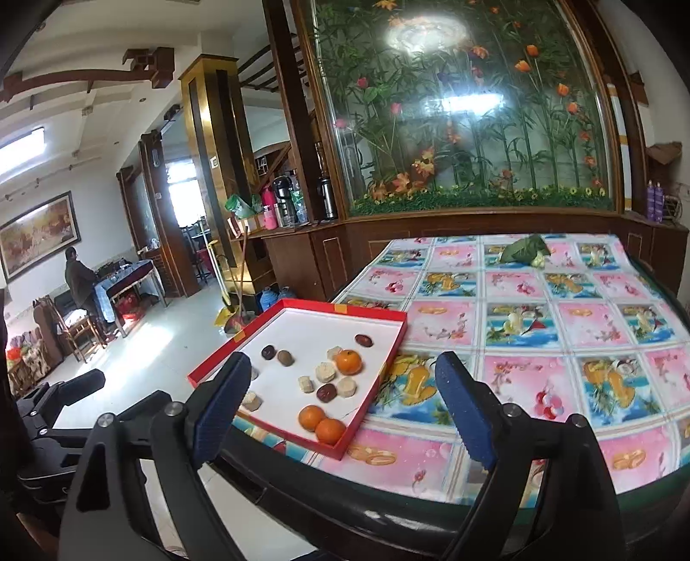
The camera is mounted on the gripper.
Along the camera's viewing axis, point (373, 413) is 0.28 metres out.
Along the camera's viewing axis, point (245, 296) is 2.31 metres out.
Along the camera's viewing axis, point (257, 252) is 2.26 metres out.
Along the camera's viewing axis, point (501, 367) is 0.29 metres out.
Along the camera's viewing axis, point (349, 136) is 1.49 metres out.
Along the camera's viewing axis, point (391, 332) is 0.42 metres out.
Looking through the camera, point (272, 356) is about 0.40 metres away.
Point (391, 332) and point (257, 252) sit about 2.04 metres from each other.
